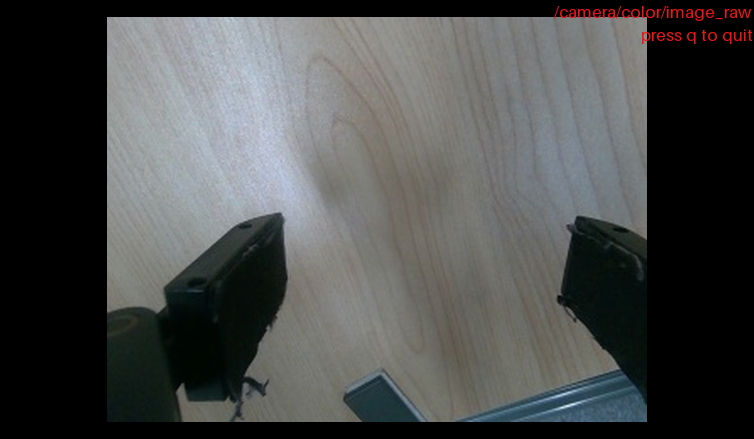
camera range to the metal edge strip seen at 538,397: 6.7 inches
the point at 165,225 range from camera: 5.6 inches
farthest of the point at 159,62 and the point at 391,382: the point at 391,382
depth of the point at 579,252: 3.5 inches
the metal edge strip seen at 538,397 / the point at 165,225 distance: 7.0 inches
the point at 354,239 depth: 5.7 inches
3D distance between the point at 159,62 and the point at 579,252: 5.6 inches
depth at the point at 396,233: 5.7 inches
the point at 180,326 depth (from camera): 2.6 inches
